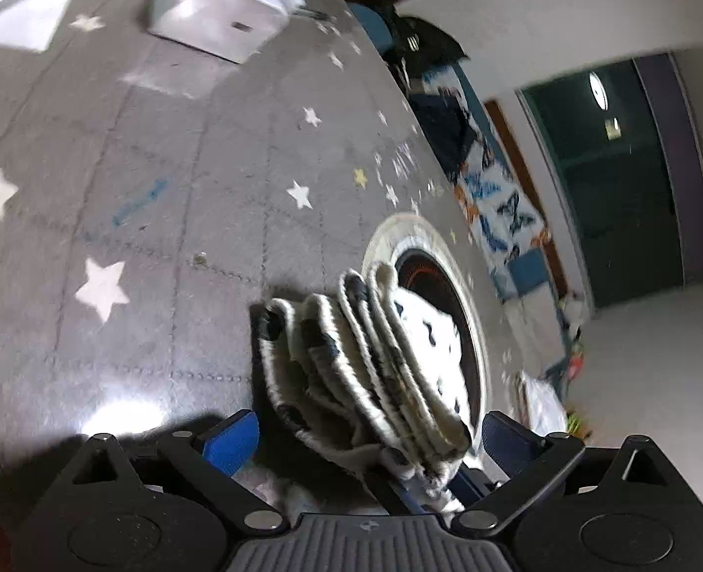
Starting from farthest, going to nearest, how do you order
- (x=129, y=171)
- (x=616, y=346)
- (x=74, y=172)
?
1. (x=616, y=346)
2. (x=129, y=171)
3. (x=74, y=172)

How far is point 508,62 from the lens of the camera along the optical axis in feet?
5.425

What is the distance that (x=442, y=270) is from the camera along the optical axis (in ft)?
1.534

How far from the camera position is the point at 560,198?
93.16 inches

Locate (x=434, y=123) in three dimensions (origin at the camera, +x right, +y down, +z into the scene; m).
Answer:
(0.363, -0.739, 1.521)

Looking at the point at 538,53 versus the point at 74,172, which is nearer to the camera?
the point at 74,172

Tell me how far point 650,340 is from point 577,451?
3.077 meters

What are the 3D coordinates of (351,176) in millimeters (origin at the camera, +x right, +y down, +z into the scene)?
(-1, -100, 327)

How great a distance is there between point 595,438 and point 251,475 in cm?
247.2

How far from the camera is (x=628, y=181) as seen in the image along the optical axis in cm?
219.3

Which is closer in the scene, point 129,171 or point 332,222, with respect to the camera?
point 129,171

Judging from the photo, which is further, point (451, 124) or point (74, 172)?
point (451, 124)

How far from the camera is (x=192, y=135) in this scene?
18.6cm

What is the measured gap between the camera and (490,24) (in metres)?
1.565

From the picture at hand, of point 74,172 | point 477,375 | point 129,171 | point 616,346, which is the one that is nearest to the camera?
point 74,172

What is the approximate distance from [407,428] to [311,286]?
11.2cm

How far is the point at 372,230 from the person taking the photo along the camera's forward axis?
0.328 metres

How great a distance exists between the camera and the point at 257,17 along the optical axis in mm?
196

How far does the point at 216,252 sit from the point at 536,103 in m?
2.832

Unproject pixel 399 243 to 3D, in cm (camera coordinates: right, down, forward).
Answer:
(5.0, -4.4, 37.9)

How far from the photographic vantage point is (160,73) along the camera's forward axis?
173 millimetres

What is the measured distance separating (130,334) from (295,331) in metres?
0.085

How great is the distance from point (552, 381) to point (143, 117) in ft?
8.804
